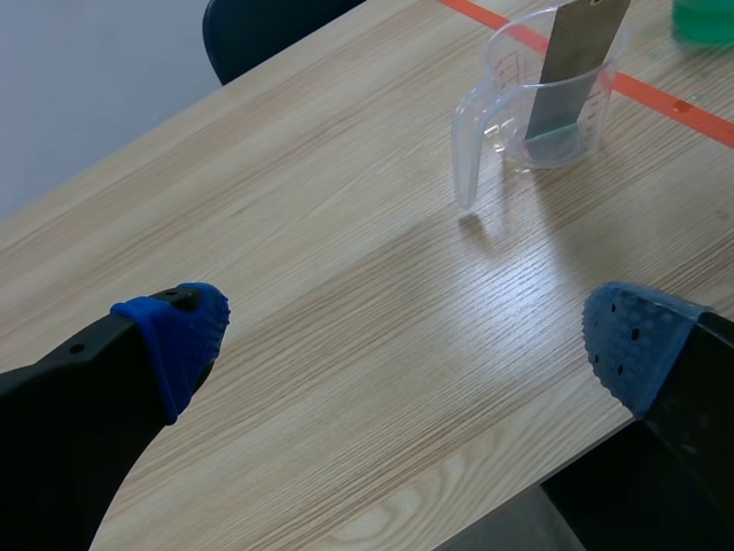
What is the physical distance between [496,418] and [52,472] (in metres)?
0.239

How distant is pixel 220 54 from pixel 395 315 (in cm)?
48.3

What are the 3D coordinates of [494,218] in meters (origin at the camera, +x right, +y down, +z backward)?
(0.095, -0.050, -0.346)

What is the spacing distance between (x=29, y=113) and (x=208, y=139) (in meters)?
0.309

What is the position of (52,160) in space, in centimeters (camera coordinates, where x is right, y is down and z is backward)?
(-46.6, -18.2, -65.3)

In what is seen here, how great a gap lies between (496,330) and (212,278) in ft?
0.823

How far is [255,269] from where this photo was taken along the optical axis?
1.293 ft

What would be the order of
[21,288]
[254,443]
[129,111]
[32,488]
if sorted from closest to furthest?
[32,488], [254,443], [21,288], [129,111]

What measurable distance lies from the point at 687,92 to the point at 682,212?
12.4 centimetres

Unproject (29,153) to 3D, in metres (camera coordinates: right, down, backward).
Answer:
(-0.478, -0.184, -0.624)

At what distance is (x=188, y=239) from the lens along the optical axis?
0.444m

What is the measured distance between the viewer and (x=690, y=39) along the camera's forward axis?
1.254 feet

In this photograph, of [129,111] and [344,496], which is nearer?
[344,496]

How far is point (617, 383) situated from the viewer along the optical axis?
98 mm

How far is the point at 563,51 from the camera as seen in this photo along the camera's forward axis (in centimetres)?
28.6

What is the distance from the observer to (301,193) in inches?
17.00

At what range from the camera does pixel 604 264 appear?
29.8cm

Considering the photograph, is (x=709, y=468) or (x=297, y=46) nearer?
(x=709, y=468)

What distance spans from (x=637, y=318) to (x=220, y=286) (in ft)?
1.170

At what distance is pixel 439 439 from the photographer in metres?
0.269

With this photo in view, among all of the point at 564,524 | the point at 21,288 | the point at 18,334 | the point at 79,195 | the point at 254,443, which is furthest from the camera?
the point at 564,524

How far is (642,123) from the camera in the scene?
13.83 inches

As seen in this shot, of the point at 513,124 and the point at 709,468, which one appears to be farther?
the point at 513,124
